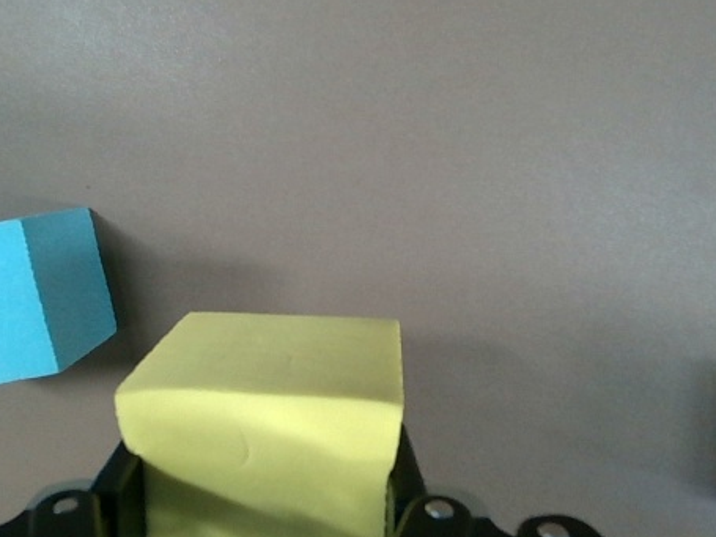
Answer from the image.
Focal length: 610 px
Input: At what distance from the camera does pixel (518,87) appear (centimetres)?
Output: ~26.3 cm
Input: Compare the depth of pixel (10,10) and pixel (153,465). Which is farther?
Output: pixel (10,10)
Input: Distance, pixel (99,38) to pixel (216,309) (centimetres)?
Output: ~13.1 cm
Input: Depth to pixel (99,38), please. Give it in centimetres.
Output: ~25.6 cm
